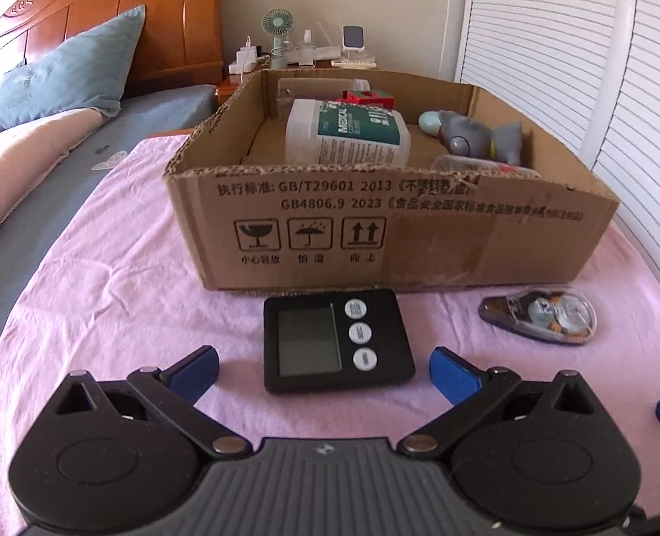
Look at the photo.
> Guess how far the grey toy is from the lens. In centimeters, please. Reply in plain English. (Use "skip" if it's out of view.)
Roughly 22.2 centimeters.
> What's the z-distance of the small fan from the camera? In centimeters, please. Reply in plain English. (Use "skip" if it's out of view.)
80.4 centimeters from the camera.
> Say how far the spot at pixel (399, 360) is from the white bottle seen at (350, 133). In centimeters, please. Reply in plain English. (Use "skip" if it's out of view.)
Looks like 14.0 centimeters.
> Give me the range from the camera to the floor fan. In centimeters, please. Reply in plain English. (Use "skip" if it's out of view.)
skip
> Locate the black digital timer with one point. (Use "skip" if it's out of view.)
(335, 339)
